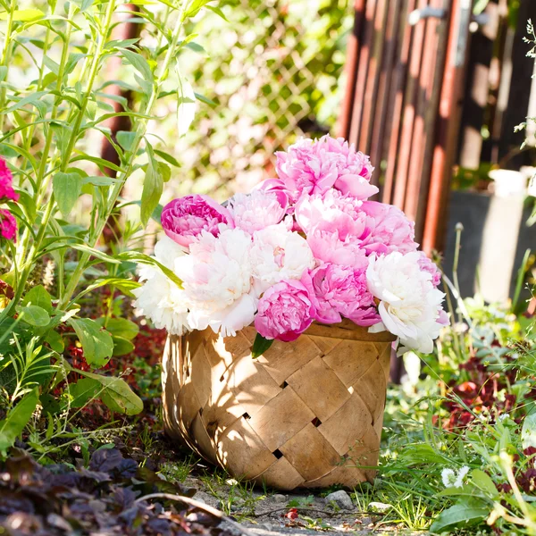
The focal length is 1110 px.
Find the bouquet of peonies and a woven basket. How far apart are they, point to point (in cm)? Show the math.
Bouquet of peonies: pixel (294, 256), depth ≈ 140.1 cm
Woven basket: pixel (281, 404), depth ≈ 143.5 cm
Difference in the image plane ≈ 19.0 cm
Depth difference = 143.5 − 140.1 = 3.4 cm
Straight-line distance = √(difference in the image plane² + depth difference²) = √(19.0² + 3.4²) = 19.3 cm
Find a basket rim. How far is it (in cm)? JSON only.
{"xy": [330, 332], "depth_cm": 143.7}
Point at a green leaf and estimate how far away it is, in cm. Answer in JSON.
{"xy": [151, 188], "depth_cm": 140.1}
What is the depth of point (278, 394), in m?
1.436
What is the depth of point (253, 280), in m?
1.414
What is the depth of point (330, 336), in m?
1.440
